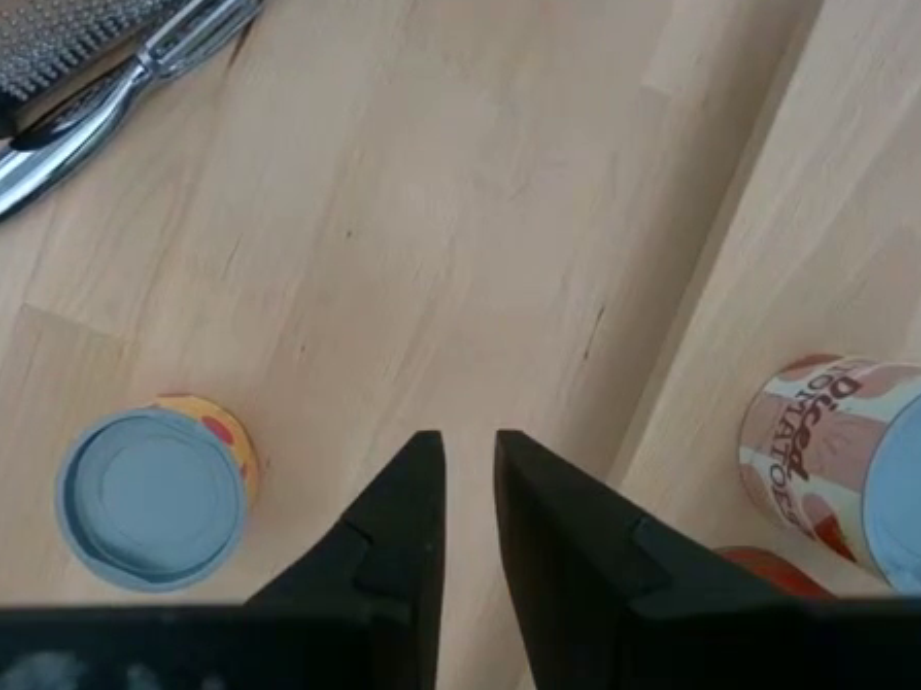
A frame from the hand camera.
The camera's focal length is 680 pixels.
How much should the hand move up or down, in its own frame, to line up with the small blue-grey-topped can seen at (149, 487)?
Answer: You'd move 69 mm down.
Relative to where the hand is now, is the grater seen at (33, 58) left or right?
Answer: Left, as far as I can tell.
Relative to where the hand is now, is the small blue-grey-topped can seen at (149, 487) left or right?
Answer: Left, as far as I can tell.
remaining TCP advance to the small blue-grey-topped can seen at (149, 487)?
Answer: It's 106 mm.
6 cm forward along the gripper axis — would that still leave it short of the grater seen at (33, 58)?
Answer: Yes
